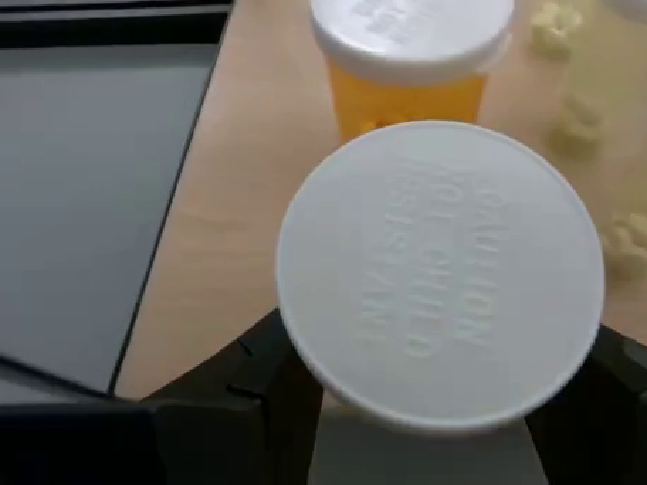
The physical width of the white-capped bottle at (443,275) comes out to 0.044 metres.
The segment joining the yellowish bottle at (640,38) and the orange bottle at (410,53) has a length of 0.062 metres.
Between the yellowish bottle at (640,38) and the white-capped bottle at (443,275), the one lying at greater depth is the yellowish bottle.
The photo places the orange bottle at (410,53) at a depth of 0.097 metres.
